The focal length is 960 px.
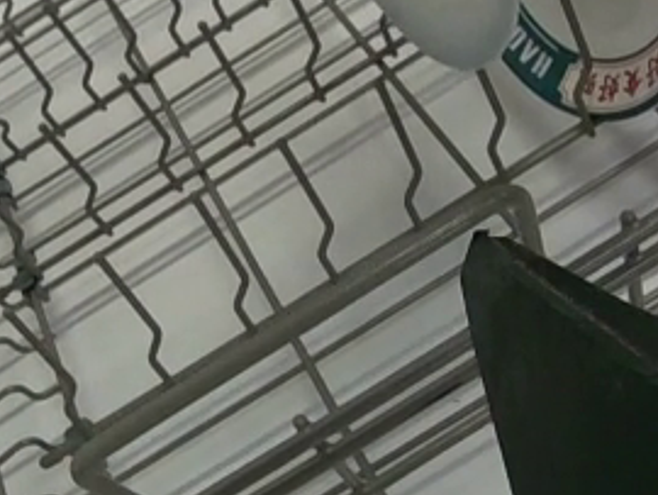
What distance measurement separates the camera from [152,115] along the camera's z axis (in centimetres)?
54.1

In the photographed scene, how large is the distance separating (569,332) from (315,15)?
474 millimetres

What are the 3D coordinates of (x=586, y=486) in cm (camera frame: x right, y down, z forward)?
(2.7, 2.5, 10.8)

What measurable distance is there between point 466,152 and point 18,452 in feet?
0.881

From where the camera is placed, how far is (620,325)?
0.355 ft

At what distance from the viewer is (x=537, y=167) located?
0.458m

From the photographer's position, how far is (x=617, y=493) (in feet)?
0.330

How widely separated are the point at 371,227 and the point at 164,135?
133mm

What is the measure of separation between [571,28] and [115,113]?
27.8 cm

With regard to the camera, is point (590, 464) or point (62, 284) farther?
point (62, 284)

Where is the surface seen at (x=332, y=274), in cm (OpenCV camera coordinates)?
(0.1, 1.2, 47.3)

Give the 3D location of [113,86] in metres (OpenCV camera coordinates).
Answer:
(-0.134, -0.100, 0.578)

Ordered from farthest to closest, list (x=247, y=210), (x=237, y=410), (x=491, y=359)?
(x=247, y=210) > (x=237, y=410) > (x=491, y=359)

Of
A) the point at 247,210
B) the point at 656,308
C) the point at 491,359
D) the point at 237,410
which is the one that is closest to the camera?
the point at 491,359

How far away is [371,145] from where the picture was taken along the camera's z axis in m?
0.509

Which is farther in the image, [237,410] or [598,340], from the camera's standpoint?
[237,410]

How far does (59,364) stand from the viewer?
484 mm

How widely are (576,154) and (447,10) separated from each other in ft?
0.378

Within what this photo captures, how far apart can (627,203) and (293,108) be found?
18.0 cm

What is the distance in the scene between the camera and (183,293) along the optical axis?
0.499 m

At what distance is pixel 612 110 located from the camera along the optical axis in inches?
16.70

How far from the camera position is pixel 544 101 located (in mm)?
484
